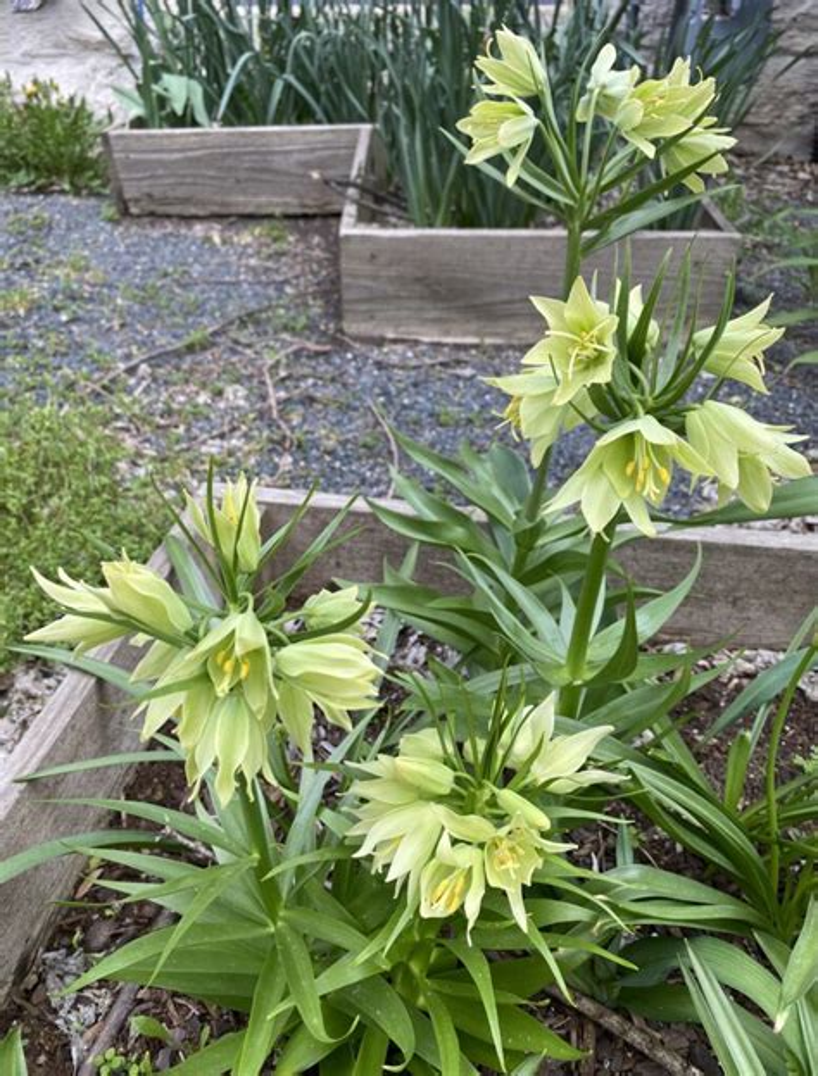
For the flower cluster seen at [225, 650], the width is 15.1 centimeters.
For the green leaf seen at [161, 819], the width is 2.0 centimeters.
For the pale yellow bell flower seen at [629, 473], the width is 6.8 centimeters.
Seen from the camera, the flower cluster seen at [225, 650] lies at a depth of 63.0 centimeters.
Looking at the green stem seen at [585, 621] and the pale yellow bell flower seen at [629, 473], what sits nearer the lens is the pale yellow bell flower.
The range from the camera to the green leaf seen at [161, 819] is 77.9 centimeters.
